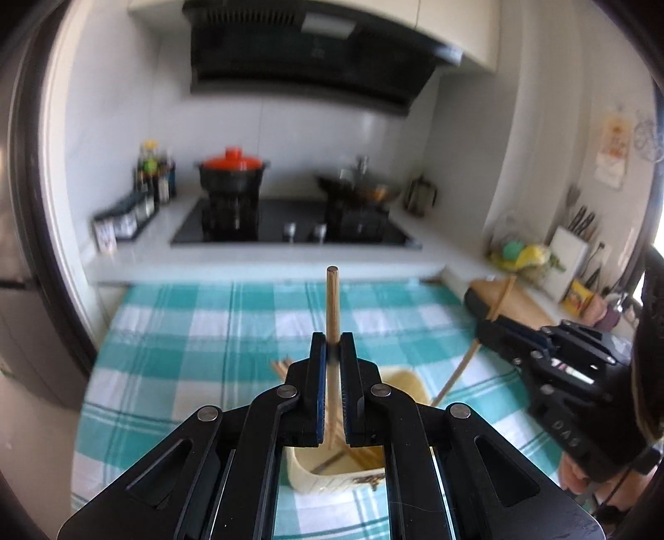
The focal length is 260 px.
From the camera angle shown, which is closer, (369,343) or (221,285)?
(369,343)

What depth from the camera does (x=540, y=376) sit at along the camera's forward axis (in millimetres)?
96

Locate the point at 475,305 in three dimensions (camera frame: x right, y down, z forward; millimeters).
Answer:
(382, 80, 597)

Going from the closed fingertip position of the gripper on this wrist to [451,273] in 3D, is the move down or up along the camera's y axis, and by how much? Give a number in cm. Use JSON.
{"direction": "up", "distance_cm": 4.1}

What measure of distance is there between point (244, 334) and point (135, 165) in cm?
78.5

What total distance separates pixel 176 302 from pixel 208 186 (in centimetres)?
37.9

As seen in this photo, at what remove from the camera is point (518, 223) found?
75.4cm

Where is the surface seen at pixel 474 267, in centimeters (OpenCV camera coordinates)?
(47.9, -2.7, 75.6)

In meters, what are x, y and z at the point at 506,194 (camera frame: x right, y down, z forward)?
(0.652, -0.298, 0.754)

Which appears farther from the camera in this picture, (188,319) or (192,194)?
(192,194)

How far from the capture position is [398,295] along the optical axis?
2.144ft

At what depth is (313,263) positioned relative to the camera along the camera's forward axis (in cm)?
61.6

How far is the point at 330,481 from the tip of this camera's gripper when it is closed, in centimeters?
17.4

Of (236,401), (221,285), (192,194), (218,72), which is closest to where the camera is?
(236,401)

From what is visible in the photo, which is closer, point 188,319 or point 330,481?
point 330,481

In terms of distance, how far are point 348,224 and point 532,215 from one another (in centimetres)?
71.7

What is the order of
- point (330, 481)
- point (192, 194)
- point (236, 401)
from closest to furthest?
point (330, 481), point (236, 401), point (192, 194)

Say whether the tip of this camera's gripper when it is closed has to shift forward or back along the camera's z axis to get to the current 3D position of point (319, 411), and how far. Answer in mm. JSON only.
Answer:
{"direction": "back", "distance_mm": 54}

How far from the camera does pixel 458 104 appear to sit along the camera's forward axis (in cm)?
82.5

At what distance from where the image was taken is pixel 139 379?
31.7 cm

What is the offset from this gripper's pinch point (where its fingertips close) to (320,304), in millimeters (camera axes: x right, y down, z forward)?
(-22, 30, 444)

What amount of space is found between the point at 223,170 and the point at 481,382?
83.1 centimetres

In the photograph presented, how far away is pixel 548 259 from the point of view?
66.3 centimetres

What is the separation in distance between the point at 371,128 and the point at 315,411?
3.815ft

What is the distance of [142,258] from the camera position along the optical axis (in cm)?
51.0

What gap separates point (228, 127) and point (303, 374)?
105.4cm

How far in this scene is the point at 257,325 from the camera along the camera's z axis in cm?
48.6
